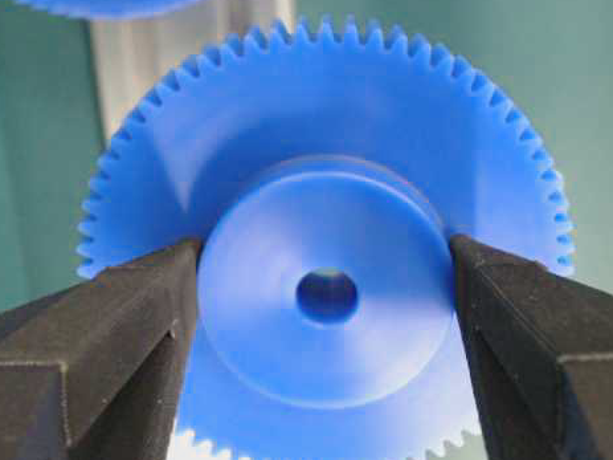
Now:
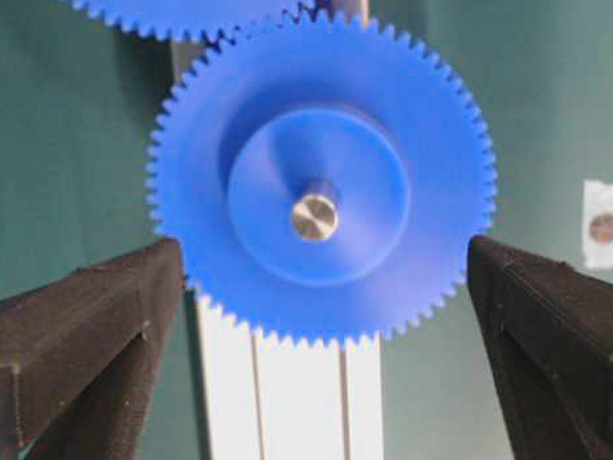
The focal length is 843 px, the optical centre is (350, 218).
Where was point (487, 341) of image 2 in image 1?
on the gripper
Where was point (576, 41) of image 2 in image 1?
[505, 30]
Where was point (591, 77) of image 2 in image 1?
[520, 65]
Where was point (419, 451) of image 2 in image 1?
hidden
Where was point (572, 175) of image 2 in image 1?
hidden
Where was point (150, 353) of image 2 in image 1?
on the gripper
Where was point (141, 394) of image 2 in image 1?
on the gripper
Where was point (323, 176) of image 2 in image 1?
moved
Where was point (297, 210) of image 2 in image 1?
moved
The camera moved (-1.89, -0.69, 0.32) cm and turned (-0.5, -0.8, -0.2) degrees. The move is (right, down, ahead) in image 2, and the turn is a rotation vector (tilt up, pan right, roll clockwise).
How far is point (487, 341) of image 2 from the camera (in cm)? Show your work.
Same point in image 1: it moves with the camera, so can't triangulate
Depth by eye ≈ 15.1 cm
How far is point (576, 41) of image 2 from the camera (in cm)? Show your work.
Same point in image 1: (505, 30)
Lens distortion: small
With the camera's turn undone = (505, 30) rotated by (0.5, 0.8, 0.2) degrees = (518, 22)
Shift in x = 518 - 576 = -58 px
Pixels from centre = 518 - 350 = 168 px
Depth = (focal length · move right - pixels from centre · move ahead) / shift = (843 · (-1.89) - 168 · 0.32) / (-58) = (-1593.27 - 53.76) / (-58) = -1647.03 / (-58) = 28.4 cm
